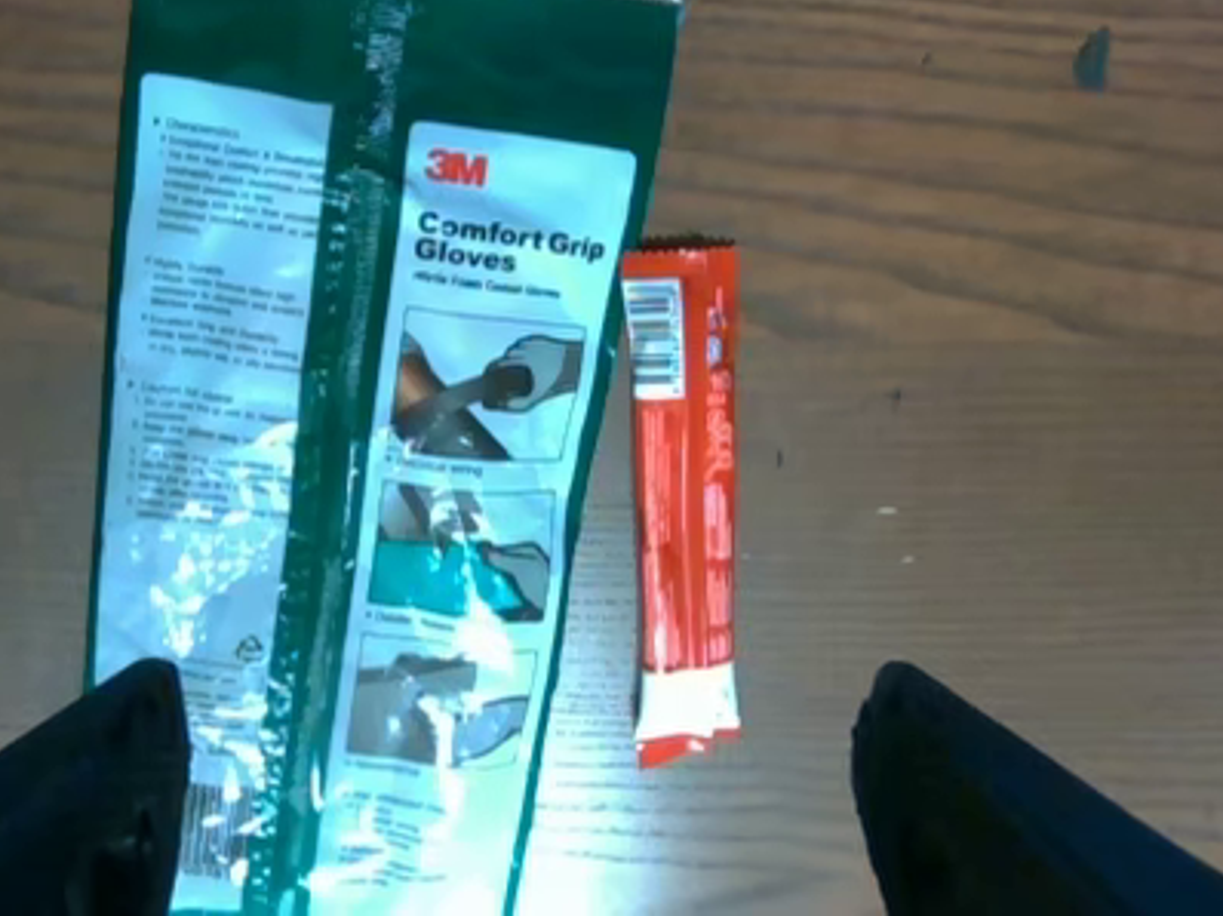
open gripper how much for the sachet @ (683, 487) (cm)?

2.9 cm

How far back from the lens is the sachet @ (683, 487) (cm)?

28.4 cm

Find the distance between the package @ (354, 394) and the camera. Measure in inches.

10.4 in

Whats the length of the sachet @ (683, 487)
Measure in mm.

158 mm

